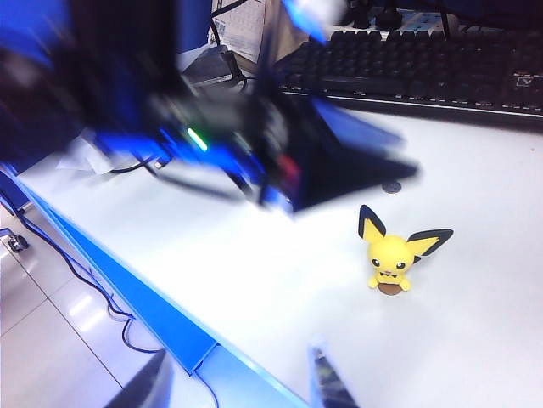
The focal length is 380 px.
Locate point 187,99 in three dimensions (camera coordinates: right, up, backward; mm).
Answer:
(-53, 61, -230)

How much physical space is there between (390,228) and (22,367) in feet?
4.37

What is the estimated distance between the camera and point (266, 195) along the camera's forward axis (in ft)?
0.64

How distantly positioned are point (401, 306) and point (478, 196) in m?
0.14

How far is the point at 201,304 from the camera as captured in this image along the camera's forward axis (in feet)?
1.11

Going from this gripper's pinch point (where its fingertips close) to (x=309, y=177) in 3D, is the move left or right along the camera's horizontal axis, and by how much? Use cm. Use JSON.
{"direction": "right", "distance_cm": 2.7}

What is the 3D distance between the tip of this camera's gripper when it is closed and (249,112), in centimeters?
15.6

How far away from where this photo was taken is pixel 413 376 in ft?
0.87

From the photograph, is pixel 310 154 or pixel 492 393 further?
pixel 492 393

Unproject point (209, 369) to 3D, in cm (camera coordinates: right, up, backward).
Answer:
(-18.1, -45.3, -105.5)

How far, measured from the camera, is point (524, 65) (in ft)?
1.39

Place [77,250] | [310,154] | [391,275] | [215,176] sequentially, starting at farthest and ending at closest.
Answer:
[77,250]
[215,176]
[391,275]
[310,154]

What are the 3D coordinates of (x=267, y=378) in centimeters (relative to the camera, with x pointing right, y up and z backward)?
(-0.6, -13.0, -28.6)

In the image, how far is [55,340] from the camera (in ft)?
4.12

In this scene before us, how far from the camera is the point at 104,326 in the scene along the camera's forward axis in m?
1.25

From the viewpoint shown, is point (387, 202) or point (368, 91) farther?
point (368, 91)

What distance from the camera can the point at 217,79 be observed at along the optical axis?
613 millimetres

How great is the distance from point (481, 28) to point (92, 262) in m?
0.72

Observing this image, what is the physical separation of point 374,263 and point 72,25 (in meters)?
0.24

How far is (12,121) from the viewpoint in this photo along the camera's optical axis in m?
0.20

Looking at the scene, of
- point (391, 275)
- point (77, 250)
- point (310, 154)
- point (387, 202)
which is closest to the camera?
point (310, 154)

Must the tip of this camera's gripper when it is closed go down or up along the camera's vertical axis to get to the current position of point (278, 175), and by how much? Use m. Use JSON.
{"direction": "up", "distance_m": 0.051}

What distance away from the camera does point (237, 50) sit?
622 millimetres

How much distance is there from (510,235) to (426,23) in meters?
0.37

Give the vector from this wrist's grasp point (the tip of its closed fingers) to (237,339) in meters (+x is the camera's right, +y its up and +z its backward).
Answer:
(-0.022, -0.072, -0.214)

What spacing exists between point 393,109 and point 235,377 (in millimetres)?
831

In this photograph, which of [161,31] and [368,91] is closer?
[161,31]
